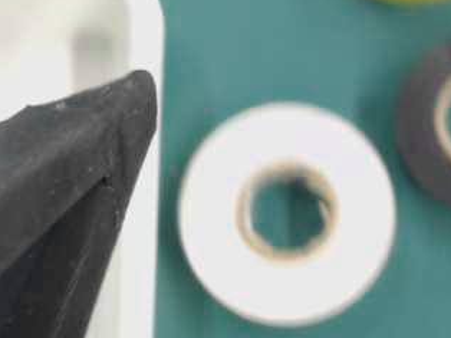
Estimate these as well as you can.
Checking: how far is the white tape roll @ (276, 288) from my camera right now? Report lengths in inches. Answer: Seen from the camera, the white tape roll @ (276, 288) lies at a depth of 12.9 in.
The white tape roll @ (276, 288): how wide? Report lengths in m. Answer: The real width of the white tape roll @ (276, 288) is roughly 0.078 m.
